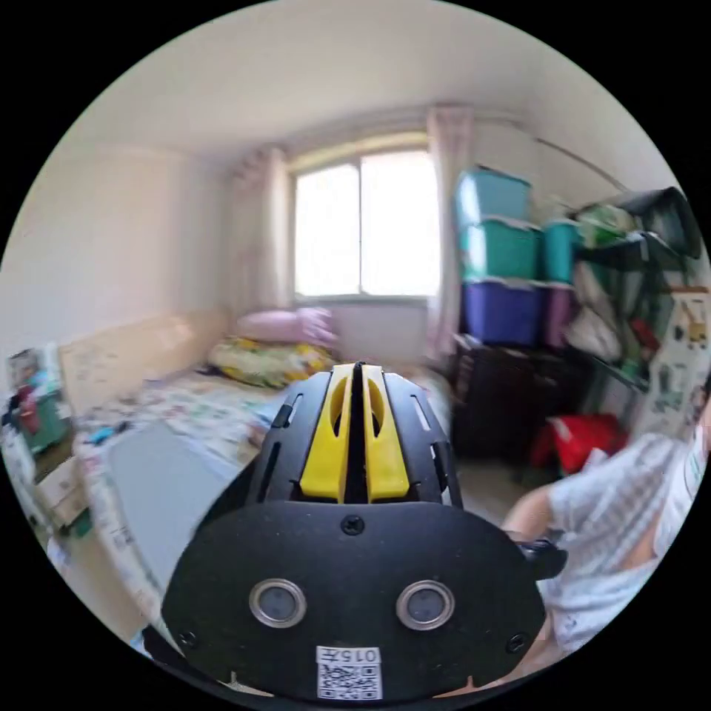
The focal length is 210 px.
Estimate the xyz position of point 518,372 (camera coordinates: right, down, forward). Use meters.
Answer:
(0.928, 0.061, 0.997)

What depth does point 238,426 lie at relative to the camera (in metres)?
1.035

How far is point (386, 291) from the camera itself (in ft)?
6.612

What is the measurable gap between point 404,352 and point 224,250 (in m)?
2.655

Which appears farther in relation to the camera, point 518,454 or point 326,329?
point 326,329

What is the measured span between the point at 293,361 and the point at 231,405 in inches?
21.80

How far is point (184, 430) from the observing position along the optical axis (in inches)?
36.41

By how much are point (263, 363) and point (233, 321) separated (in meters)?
1.375

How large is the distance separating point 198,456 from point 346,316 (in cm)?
168.1

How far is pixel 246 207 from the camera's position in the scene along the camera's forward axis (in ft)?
6.111

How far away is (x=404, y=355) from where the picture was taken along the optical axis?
1945 mm

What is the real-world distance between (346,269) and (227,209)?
1979 mm

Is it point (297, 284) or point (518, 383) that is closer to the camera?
point (518, 383)

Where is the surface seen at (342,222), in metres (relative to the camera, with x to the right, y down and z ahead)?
(-0.176, -1.522, 1.959)

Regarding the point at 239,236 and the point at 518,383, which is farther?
the point at 239,236

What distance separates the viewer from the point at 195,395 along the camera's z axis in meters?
1.354

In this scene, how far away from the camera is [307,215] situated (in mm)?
2059

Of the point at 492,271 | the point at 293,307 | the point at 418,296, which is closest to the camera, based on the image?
the point at 492,271

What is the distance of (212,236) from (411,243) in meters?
2.436

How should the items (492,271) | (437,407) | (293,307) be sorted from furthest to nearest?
(293,307) → (437,407) → (492,271)

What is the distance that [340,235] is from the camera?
6.601ft

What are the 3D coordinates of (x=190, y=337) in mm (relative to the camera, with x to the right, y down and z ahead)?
(-1966, -292, 1945)

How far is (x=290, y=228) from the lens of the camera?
2108mm
